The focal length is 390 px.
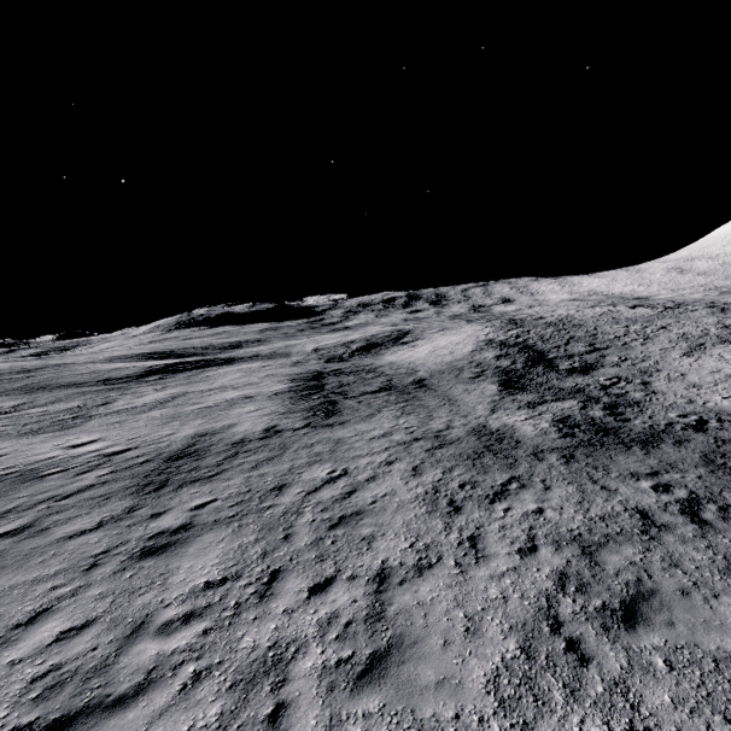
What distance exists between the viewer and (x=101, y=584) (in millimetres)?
7690

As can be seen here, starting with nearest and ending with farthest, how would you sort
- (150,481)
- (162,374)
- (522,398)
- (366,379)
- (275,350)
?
1. (150,481)
2. (522,398)
3. (366,379)
4. (162,374)
5. (275,350)

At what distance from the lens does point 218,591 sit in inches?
284

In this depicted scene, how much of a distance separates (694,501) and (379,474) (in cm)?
792

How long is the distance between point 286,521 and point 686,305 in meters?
59.7

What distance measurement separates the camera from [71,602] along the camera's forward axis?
7.21 metres

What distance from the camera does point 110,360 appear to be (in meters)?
62.0

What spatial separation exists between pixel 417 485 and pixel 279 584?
493 cm

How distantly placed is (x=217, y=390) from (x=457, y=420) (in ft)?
58.3

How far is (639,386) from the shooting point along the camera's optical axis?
22037mm

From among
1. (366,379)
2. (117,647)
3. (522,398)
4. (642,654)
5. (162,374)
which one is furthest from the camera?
(162,374)

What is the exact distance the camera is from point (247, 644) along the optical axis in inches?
235

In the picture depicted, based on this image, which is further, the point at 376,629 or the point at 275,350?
the point at 275,350

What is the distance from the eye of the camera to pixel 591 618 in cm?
603

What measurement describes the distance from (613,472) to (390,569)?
25.1ft

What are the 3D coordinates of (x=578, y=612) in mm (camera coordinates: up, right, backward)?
(-3917, 3373, -6167)

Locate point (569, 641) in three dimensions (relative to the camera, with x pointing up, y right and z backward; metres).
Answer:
(-4.00, 2.96, -5.65)

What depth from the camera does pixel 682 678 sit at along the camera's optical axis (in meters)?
4.99

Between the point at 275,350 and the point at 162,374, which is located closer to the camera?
the point at 162,374

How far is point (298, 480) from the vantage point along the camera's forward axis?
11984 mm

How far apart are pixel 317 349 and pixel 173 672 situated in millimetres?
45539

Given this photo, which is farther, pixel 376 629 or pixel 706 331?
pixel 706 331

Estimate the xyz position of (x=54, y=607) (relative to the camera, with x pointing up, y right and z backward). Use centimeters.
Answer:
(-445, -571, -711)
